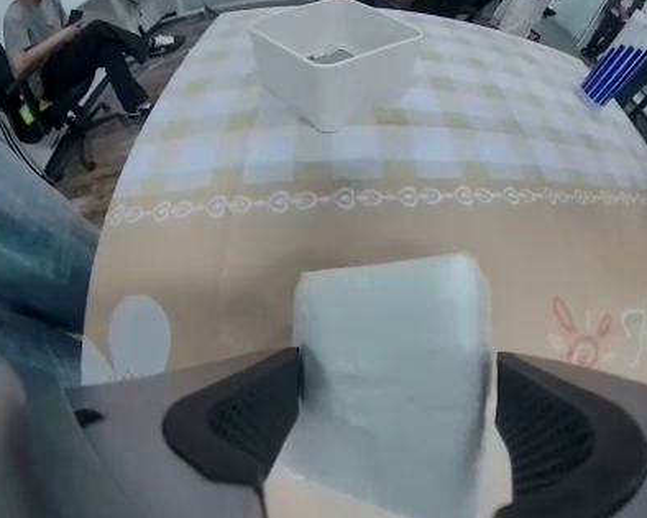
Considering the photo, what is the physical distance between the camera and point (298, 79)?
185 millimetres

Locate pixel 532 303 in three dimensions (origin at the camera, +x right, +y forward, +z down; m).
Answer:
(0.163, 0.152, 0.041)

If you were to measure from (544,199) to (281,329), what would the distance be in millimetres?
265

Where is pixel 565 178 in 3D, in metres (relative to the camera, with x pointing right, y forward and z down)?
(0.265, 0.182, -0.088)

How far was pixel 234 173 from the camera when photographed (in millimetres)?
212

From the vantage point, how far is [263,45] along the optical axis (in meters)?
0.19

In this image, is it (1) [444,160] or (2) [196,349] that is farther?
(1) [444,160]

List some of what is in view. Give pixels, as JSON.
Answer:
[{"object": "white square holder", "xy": [335, 60]}, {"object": "folded white tissue pack", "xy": [394, 362]}]

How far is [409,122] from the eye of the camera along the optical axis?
0.22m

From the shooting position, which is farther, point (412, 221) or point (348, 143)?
point (348, 143)

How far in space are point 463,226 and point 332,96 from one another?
0.502 feet

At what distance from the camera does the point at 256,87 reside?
0.25 meters

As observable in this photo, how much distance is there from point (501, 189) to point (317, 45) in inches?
10.77

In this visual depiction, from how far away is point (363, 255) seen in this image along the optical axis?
17.9 centimetres

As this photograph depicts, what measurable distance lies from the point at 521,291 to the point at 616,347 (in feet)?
0.43

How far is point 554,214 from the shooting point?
0.17m

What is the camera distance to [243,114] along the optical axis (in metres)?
0.24

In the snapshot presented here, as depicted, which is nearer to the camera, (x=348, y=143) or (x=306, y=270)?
(x=306, y=270)
